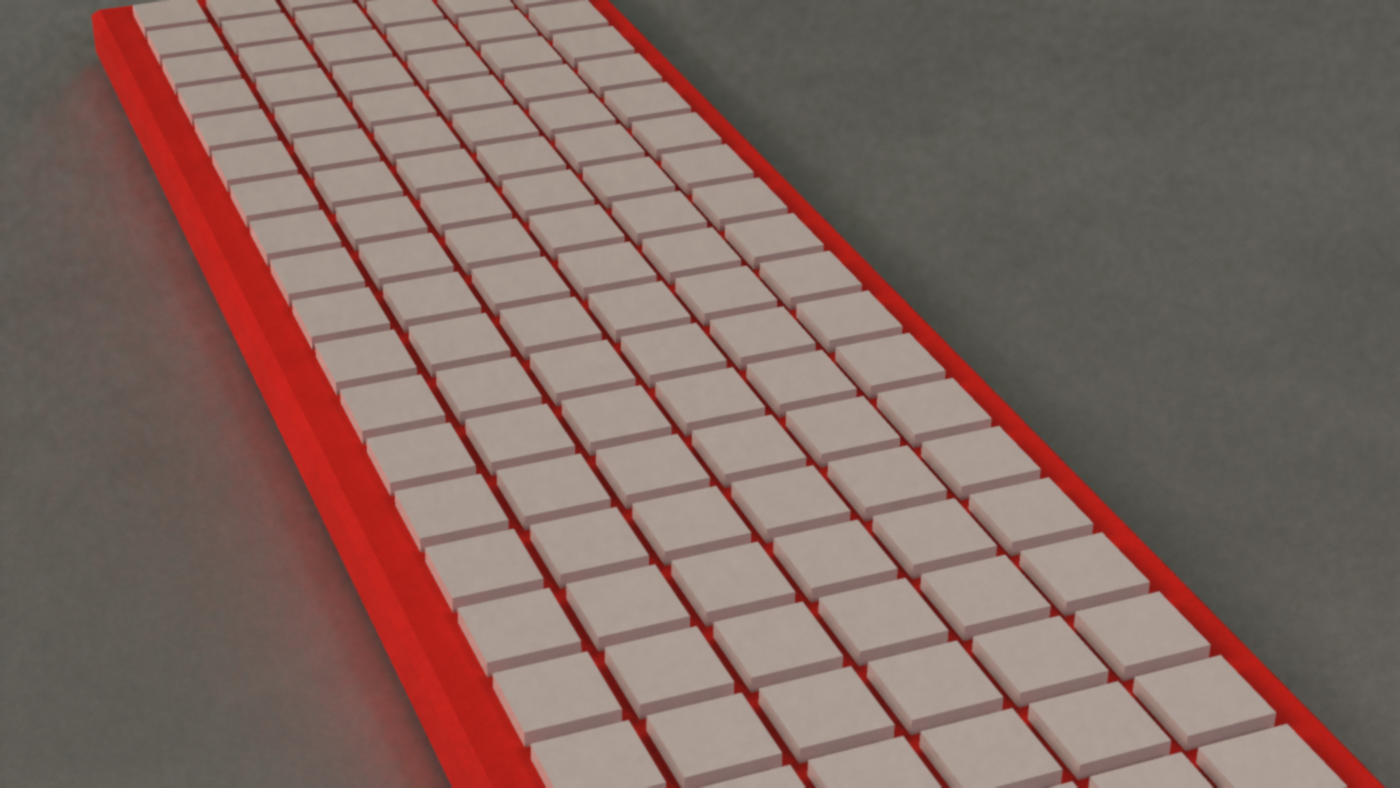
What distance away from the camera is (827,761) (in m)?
0.370

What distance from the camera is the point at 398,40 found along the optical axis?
2.007ft

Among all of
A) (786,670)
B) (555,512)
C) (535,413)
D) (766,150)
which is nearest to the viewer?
(786,670)

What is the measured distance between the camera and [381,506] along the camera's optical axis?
435mm

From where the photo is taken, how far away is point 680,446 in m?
0.448

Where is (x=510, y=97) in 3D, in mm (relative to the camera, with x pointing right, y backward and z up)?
(-45, -582, 71)

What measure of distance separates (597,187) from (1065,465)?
5.60 inches

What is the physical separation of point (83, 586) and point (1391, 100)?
1.189ft

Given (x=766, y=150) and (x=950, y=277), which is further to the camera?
(x=766, y=150)

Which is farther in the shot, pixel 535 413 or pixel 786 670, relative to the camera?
pixel 535 413

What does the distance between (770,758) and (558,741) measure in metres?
0.033

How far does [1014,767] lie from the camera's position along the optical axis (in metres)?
0.370

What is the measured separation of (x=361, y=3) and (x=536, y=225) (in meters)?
0.143

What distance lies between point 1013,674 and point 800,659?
3.4 cm

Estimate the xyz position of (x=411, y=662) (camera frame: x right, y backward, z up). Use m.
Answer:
(-0.047, -0.400, -0.044)

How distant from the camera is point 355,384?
469 millimetres

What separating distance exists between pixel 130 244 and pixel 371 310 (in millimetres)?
89

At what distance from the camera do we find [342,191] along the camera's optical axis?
21.17 inches

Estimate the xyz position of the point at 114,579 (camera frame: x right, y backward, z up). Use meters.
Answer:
(-0.105, -0.439, -0.033)

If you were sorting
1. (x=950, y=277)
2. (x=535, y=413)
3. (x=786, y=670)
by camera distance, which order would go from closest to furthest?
(x=786, y=670) < (x=535, y=413) < (x=950, y=277)

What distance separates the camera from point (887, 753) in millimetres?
372

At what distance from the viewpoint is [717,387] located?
46.6cm

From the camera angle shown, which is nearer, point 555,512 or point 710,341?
point 555,512
